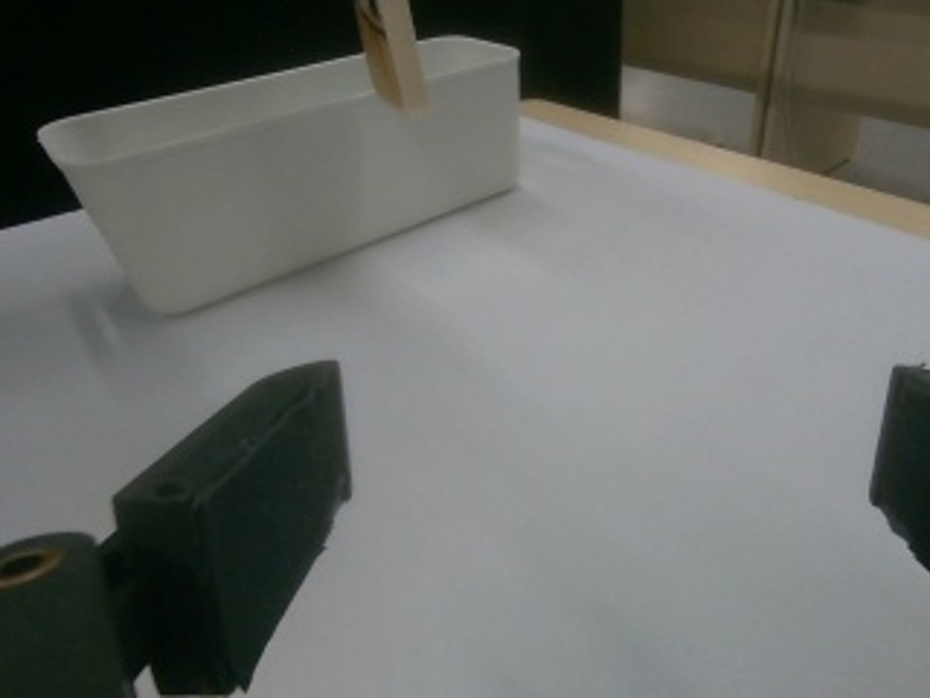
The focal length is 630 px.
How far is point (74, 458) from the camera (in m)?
0.274
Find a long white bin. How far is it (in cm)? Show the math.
Pixel: (242, 178)
Edge pixels: (93, 222), (516, 130)
Span in the image = √((516 - 93)² + (222 - 130)²) = 433 px
True span ≈ 25.8 cm
Depth = focal length · true span / span in the image = 630 · 25.8 / 433 = 37.5 cm
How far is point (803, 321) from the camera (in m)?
0.327
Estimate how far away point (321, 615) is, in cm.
21.0
